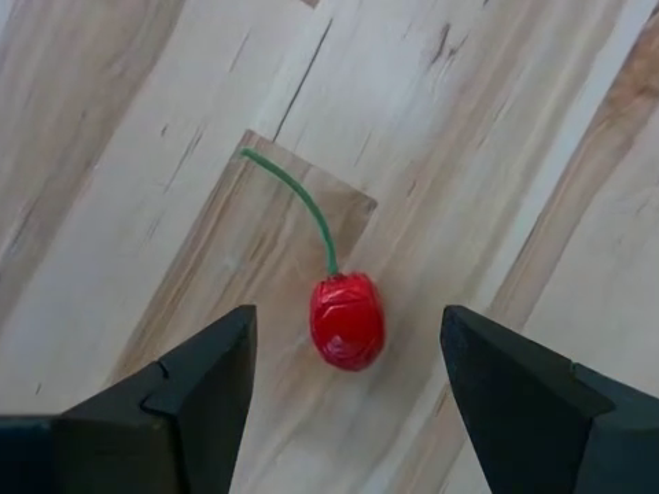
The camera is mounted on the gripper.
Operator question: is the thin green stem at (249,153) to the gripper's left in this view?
Yes.
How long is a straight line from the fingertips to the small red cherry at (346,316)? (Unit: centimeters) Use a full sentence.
Measured from the fingertips, the small red cherry at (346,316) is 1.1 centimeters away.
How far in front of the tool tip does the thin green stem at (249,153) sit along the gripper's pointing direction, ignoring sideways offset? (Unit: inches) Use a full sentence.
Moving straight along its axis, the tool tip reaches the level of the thin green stem at (249,153) after 1.3 inches.
